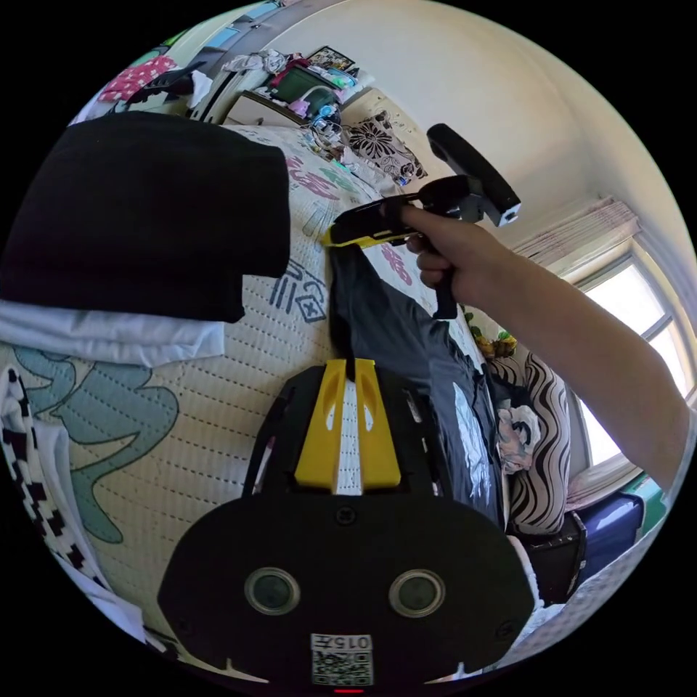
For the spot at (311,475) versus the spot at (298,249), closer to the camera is the spot at (311,475).
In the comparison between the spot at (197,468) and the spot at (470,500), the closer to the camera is the spot at (197,468).
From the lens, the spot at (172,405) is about 8 centimeters away.
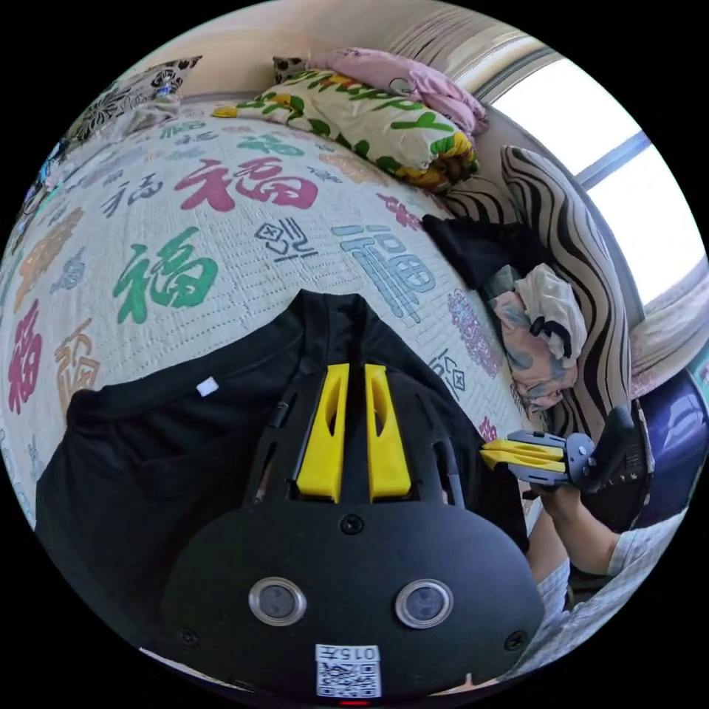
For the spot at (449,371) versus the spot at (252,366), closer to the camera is the spot at (252,366).
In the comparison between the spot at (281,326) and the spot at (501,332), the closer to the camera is the spot at (281,326).
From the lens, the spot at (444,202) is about 61 centimeters away.
